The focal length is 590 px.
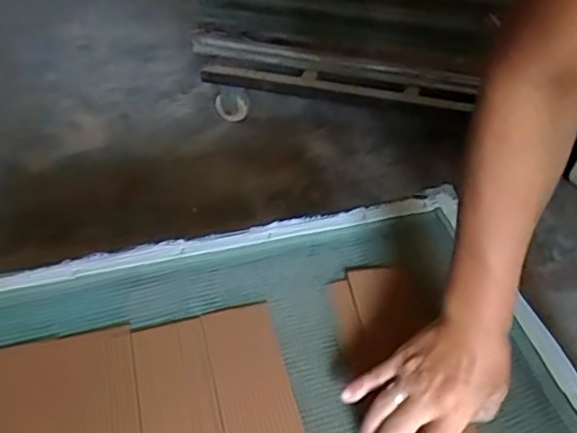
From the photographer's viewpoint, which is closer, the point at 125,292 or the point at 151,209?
the point at 125,292

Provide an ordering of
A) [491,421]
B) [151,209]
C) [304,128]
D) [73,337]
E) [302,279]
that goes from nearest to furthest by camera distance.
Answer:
[491,421], [73,337], [302,279], [151,209], [304,128]

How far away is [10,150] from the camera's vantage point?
150.7 centimetres

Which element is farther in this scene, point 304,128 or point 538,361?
point 304,128

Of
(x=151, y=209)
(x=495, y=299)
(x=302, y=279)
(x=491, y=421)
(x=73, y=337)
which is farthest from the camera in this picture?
(x=151, y=209)

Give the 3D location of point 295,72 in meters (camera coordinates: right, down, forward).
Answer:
(0.020, -0.382, 1.558)

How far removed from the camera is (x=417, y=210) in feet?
2.305

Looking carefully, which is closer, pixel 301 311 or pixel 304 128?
pixel 301 311

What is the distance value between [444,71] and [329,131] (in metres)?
0.372

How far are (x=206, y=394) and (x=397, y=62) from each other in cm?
111.8

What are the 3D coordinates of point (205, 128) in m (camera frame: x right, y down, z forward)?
(-0.247, -0.260, 1.752)

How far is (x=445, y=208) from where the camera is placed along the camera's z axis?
2.307 feet

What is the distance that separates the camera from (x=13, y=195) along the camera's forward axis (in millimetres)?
1427

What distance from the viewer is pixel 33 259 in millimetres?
1418

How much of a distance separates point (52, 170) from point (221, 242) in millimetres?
1016

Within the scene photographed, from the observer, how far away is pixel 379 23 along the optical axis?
141.1 cm

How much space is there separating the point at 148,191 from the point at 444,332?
1.148 metres

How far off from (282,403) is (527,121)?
34.5 cm

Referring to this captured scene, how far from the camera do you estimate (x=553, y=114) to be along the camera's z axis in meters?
0.390

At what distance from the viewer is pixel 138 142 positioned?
1.679 meters

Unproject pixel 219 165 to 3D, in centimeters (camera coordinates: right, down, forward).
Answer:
(-18.4, -13.6, 157.6)

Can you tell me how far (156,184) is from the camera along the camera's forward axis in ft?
5.043

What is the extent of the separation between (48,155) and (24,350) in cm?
108.8
